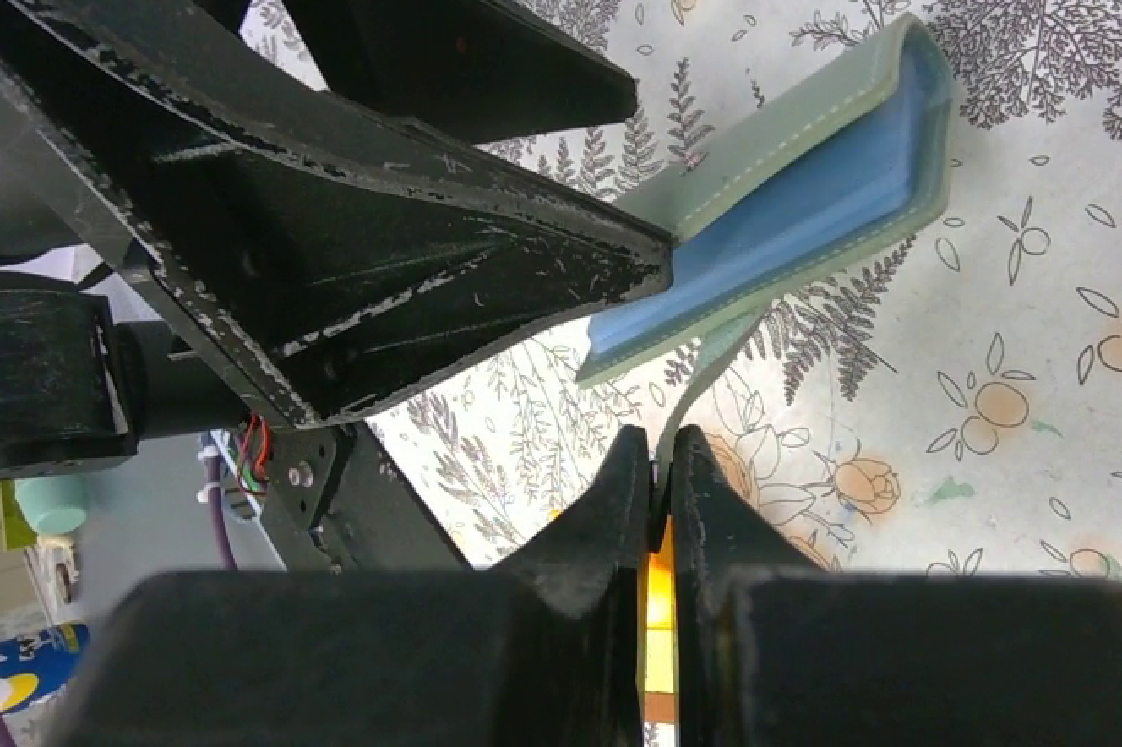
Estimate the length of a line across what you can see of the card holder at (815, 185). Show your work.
True size ≈ 3.7 cm
Edges: (711, 141), (803, 285)
Size in the image = sqrt((803 - 711)^2 + (285 - 141)^2) = 171 px
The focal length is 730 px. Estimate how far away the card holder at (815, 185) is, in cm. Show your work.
Depth = focal length * true size / size in the image = 730 * 3.7 / 171 = 15.8 cm
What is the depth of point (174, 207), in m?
0.111
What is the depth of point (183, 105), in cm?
9.7
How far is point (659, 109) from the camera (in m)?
0.242
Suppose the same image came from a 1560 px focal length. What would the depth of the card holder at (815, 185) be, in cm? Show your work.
Depth = focal length * true size / size in the image = 1560 * 3.7 / 171 = 33.8 cm
